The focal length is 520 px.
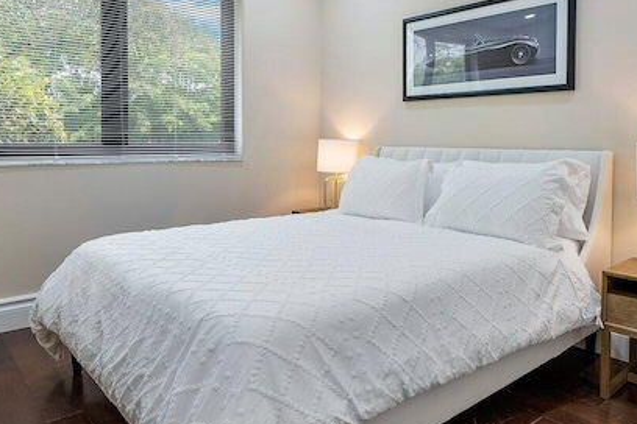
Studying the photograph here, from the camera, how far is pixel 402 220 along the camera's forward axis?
2946 mm

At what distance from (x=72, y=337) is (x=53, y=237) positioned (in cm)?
134

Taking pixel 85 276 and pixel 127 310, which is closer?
pixel 127 310

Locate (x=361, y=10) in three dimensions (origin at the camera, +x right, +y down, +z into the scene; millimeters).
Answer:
(328, -1538, 3836)

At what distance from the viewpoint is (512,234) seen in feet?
7.75

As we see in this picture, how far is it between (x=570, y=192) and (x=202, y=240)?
1.70m

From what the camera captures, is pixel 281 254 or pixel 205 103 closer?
pixel 281 254

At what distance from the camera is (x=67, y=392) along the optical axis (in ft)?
7.59

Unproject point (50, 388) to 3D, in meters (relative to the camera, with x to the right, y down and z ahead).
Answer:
(-1.15, 0.76, 2.34)

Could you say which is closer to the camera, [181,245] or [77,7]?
[181,245]

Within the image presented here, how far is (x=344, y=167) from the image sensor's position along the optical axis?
3.78 metres

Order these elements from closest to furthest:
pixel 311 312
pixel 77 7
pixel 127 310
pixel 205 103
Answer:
1. pixel 311 312
2. pixel 127 310
3. pixel 77 7
4. pixel 205 103

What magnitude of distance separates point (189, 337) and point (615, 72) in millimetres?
2361

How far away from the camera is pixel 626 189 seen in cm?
253

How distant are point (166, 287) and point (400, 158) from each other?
2.20 metres

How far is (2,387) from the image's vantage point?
7.76 ft

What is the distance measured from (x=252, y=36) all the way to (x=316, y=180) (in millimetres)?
1262

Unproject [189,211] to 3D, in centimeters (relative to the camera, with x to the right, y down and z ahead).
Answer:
(-89, -1, 365)

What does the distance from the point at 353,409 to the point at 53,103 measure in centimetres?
259

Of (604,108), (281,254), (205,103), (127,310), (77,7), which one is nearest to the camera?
(127,310)

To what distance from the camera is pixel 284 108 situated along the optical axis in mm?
4059

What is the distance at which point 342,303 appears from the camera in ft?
5.00

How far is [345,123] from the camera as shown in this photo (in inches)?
160
